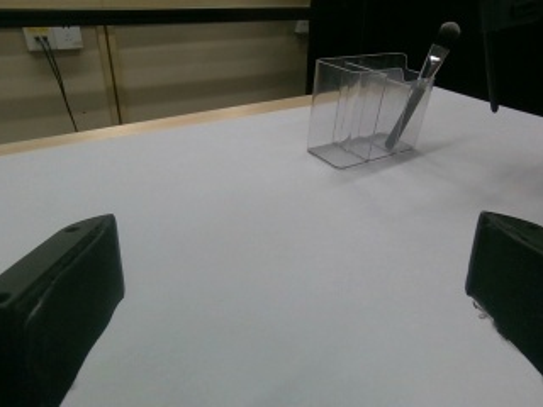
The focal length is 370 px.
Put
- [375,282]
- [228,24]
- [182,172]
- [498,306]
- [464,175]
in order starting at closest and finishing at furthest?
[498,306], [375,282], [182,172], [464,175], [228,24]

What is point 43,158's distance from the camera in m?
0.368

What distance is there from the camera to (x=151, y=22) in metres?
1.022

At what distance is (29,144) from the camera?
17.71 inches

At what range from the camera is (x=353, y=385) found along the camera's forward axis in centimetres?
18.6

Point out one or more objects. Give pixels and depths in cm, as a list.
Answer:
- silver-handled makeup brush [414, 100]: 39.7 cm

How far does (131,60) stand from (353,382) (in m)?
1.499

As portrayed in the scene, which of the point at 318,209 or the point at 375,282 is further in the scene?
the point at 318,209

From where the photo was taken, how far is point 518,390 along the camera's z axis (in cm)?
19.0

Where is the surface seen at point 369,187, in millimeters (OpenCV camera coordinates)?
(95, -16, 362)

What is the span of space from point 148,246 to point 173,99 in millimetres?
1446

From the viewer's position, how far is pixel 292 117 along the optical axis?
1.689ft

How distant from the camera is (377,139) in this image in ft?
1.301

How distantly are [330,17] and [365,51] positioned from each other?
188mm

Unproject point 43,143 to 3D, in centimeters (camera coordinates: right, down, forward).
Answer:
(-28.9, -7.6, 45.5)

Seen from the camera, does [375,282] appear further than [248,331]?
Yes

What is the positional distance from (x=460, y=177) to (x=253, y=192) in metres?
0.222

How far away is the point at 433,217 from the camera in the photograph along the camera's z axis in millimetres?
322
